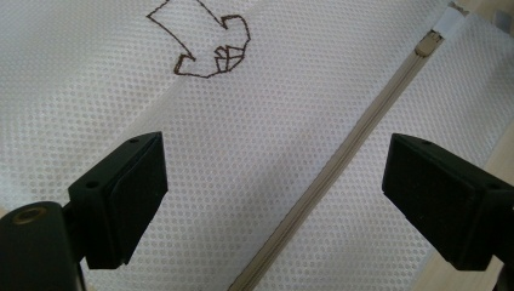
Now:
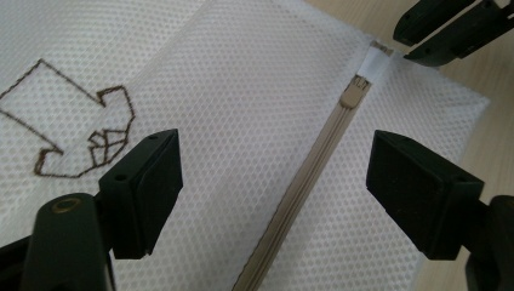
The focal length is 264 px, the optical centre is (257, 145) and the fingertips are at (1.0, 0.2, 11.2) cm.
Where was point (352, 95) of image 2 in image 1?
[426, 45]
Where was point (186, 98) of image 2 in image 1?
[290, 30]
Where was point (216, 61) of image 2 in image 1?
[315, 4]
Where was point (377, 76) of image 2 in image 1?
[451, 33]
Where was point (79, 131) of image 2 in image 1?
[208, 44]
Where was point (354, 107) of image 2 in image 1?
[427, 55]
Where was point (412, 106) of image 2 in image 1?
[479, 61]
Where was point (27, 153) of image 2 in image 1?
[172, 55]
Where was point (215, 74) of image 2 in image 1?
[314, 14]
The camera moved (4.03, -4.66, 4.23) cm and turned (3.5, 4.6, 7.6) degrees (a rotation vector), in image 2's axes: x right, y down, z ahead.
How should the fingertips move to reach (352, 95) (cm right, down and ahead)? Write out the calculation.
Match in image 1: (426, 45)
Lens distortion: small
Corrected for the turn = (426, 45) rotated by (-3.5, -4.6, -7.6) degrees = (382, 48)
Disparity in y = 48 - 95 = -47 px
Pixels from centre = 48 - 145 = -97 px
Depth = (focal length * move down - pixels from centre * move ahead) / disparity = (264 * (-4.66) - (-97) * 4.23) / (-47) = (-1230.24 - (-410.31)) / (-47) = -819.93 / (-47) = 17.4 cm
Right of the camera = (x - centre x) * depth / focal length = (352 - 257) * 17.4 / 264 = 6.3 cm
Down from the camera = (y - centre y) * depth / focal length = (95 - 145) * 17.4 / 264 = -3.3 cm
Offset = (right, down, depth) - fingertips = (6.3, -3.3, 17.4) - (1.0, 0.2, 11.2) = (5.3, -3.5, 6.2) cm
Between the fingers? no
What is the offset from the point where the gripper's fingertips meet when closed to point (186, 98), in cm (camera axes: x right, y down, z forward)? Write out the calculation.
Match in image 1: (290, 30)
Lens distortion: small
Corrected for the turn = (290, 30) rotated by (-3.5, -4.6, -7.6) degrees = (254, 47)
Disparity in x = 254 - 186 = 68 px
Pixels from centre = 254 - 257 = -3 px
Depth = (focal length * move right - pixels from centre * move ahead) / disparity = (264 * 4.03 - (-3) * 4.23) / 68 = (1063.92 - (-12.69)) / 68 = 1076.61 / 68 = 15.8 cm
Right of the camera = (x - centre x) * depth / focal length = (186 - 257) * 15.8 / 264 = -4.2 cm
Down from the camera = (y - centre y) * depth / focal length = (98 - 145) * 15.8 / 264 = -2.8 cm
Offset = (right, down, depth) - fingertips = (-4.2, -2.8, 15.8) - (1.0, 0.2, 11.2) = (-5.2, -3.0, 4.6) cm
Between the fingers? no
